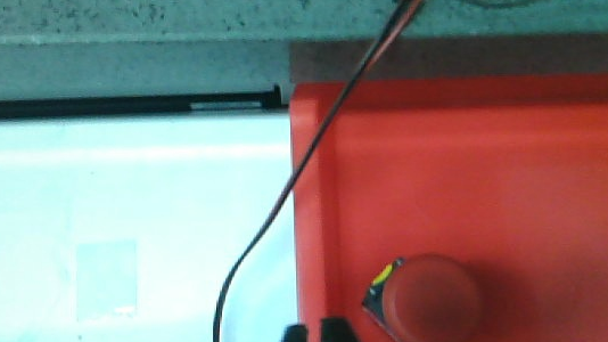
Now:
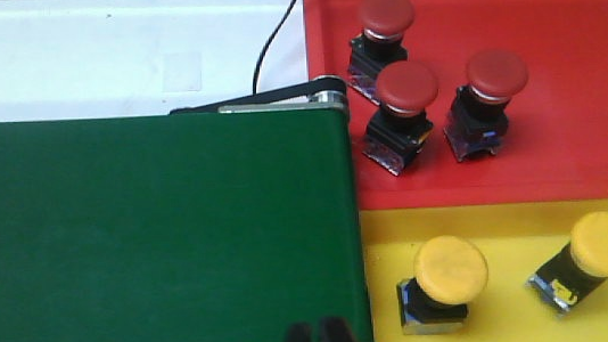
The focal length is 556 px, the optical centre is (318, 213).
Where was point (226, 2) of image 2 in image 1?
[174, 135]
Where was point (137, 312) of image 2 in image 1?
out of view
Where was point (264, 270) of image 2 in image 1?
out of view
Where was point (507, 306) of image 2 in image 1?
out of view
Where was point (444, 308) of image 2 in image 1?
out of view
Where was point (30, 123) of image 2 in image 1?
out of view
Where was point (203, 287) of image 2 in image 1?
out of view
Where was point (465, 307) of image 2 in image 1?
out of view
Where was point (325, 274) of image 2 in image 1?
out of view
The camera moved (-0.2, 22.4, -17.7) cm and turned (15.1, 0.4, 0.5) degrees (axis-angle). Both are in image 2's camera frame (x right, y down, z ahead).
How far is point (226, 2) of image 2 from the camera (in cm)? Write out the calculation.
Match in image 1: (174, 135)
Lens distortion: small
Without the rotation = (174, 135) rotated by (-15.1, -0.4, -0.5) degrees = (170, 284)
Parallax in y = 284 − 2 = 282 px
Pixels from centre = 284 − 213 = 71 px
Depth = (focal length × move down − pixels from centre × move ahead) ÷ parallax = (556 × 22.4 − 71 × (-17.7)) ÷ 282 = (12454.4 − (-1256.7)) ÷ 282 = 13711.1 ÷ 282 = 48.6 cm
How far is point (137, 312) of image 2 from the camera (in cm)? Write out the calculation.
Match in image 1: out of view, so can't triangulate
Depth ≈ 28.1 cm
